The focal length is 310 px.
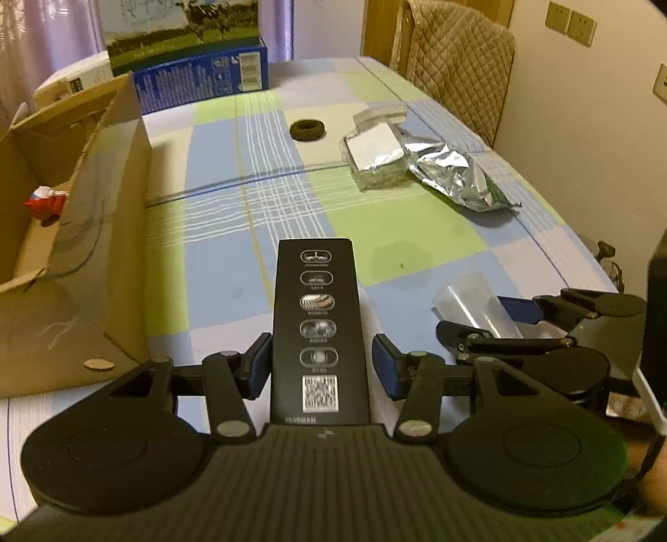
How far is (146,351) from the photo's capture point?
0.210 m

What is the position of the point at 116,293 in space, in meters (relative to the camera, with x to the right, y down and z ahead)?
(-0.145, 0.021, 0.180)

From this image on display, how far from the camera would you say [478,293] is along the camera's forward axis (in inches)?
8.84

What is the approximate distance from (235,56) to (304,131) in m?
0.228

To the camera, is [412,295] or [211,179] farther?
[211,179]

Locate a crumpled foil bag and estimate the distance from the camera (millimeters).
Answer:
[463, 175], 318 millimeters

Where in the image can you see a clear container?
(375, 160)

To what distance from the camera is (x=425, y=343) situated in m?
0.229

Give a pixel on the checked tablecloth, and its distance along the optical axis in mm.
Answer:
(396, 233), 302 mm

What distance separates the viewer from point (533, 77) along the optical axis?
0.658 m

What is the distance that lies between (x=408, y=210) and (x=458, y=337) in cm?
16.6

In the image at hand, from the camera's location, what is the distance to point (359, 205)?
32.5cm

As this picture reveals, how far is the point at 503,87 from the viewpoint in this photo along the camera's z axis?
75.8cm

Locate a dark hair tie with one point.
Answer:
[308,130]

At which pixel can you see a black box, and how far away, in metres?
(318, 329), 0.142 metres

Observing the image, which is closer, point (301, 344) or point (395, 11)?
point (301, 344)

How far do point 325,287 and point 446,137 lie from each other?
392mm

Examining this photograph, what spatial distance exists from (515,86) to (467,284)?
0.925 m

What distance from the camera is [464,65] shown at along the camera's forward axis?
0.686 metres

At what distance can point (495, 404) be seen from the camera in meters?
0.063

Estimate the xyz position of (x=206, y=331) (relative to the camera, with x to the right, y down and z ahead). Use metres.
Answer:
(-0.093, 0.053, 0.229)

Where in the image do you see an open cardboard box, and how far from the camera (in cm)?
(104, 249), 17.5 cm

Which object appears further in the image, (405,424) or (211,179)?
(211,179)
